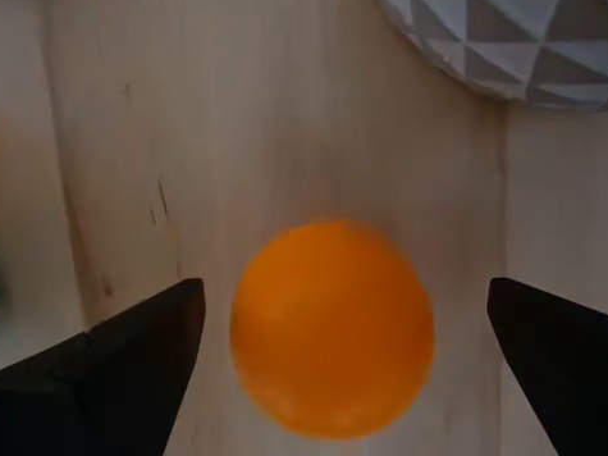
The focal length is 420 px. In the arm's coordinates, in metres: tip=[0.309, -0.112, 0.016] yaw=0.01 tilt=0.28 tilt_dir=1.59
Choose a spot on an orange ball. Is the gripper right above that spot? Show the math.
Orange ball: pixel (333, 336)
Going straight down, the gripper lands at: (350, 301)
Gap right in the image ~ -0.005 m
Gap up in the image ~ -0.004 m
Image right, in the arm's axes = (cos(yaw), sin(yaw)) = (cos(0.01), sin(0.01)) = (1.000, 0.010)
Image up, in the arm's axes = (-sin(yaw), cos(yaw)) = (-0.010, 1.000)
Move = gap right * image right + gap up * image up = -0.005 * (1.000, 0.010) + (-0.004) * (-0.010, 1.000) = (-0.005, -0.004) m
Target = tip + move = (0.309, -0.112) + (-0.005, -0.004) = (0.304, -0.116) m
Length of the move = sqrt((-0.005)**2 + (-0.004)**2) = 0.006 m
Lined up (within 0.02 m)? 0.006 < 0.02, so yes
